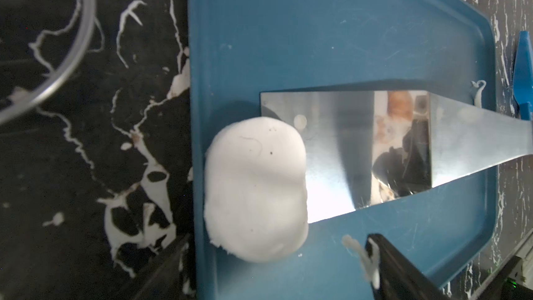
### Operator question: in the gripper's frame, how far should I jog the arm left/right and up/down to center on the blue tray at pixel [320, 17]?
2.4 cm right, then 8.7 cm up

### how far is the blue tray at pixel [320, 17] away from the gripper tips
12.3 cm

